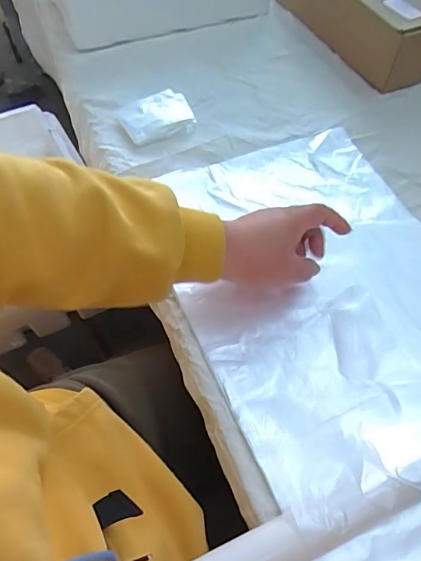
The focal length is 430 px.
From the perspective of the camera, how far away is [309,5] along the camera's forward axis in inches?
27.31

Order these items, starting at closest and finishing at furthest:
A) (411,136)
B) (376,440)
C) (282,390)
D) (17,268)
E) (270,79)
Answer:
1. (17,268)
2. (376,440)
3. (282,390)
4. (411,136)
5. (270,79)

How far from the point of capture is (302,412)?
37.0 cm

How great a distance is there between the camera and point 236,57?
2.295 feet

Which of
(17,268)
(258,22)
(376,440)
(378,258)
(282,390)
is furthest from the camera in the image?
(258,22)

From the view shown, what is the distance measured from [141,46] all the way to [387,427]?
0.653 metres

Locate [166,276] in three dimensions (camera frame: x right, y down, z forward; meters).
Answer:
(-0.034, 0.000, 0.350)

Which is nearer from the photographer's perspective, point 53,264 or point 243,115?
point 53,264

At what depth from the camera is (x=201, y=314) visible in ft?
1.454

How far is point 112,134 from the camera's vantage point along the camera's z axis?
23.90 inches

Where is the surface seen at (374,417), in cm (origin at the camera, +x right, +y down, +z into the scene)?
(14.9, 12.5, 36.8)

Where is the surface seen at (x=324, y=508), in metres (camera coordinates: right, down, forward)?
(0.087, 0.174, 0.301)

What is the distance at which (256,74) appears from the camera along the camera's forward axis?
0.681 m

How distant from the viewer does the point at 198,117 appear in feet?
2.040

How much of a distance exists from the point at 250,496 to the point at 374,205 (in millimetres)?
367

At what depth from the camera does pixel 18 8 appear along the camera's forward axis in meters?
1.662

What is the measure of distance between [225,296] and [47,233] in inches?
7.78

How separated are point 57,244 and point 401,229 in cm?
38.1

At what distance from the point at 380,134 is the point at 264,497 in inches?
19.29

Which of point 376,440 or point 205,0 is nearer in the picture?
point 376,440

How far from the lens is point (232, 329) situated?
431mm

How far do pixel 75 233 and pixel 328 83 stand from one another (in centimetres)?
49.2

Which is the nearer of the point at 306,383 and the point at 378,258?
the point at 306,383
